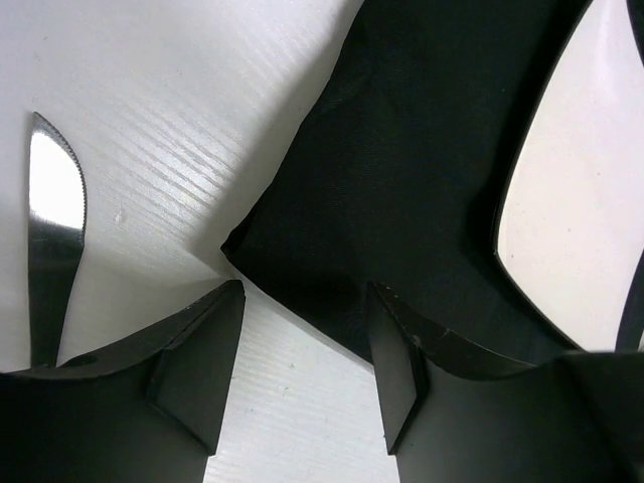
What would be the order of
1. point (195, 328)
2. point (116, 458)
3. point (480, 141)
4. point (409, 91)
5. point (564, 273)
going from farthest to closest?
point (564, 273) → point (480, 141) → point (409, 91) → point (195, 328) → point (116, 458)

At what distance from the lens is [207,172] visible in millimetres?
138

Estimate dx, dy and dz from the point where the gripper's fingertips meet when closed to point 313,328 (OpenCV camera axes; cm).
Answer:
(0.1, 2.0, 2.6)

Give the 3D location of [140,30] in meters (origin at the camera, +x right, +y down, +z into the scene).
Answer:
(-0.057, -0.067, 0.120)

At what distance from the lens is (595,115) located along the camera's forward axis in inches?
10.36

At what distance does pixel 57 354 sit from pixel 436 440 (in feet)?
0.373

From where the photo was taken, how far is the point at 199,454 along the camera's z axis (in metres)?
0.097

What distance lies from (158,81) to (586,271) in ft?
1.030

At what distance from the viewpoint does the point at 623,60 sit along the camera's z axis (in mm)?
272

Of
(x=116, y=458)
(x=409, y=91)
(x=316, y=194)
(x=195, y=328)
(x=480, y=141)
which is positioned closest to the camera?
(x=116, y=458)

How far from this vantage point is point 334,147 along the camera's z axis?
16.0 cm

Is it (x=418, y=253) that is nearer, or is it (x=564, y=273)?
(x=418, y=253)

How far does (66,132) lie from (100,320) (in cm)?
5.8

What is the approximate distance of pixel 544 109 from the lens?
23.0 cm

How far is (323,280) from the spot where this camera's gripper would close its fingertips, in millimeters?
17

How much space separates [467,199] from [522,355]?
5.09 inches

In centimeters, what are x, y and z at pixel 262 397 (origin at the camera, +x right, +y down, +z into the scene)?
(-2.6, 6.3, 16.4)

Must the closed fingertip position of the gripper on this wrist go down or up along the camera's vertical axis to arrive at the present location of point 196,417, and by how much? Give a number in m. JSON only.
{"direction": "down", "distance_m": 0.024}

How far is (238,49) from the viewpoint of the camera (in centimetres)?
13.9

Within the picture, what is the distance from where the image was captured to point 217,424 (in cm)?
11.5

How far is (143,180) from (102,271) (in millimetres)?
31

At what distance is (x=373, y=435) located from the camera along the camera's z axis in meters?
0.209

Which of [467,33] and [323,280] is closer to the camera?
[323,280]

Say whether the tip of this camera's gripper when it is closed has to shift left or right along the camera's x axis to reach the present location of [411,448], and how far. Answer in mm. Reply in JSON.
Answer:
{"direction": "right", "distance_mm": 24}

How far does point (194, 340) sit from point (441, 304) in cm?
15.3

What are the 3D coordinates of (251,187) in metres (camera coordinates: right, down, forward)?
(-0.028, -0.022, 0.149)

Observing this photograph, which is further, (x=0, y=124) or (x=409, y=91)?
(x=409, y=91)
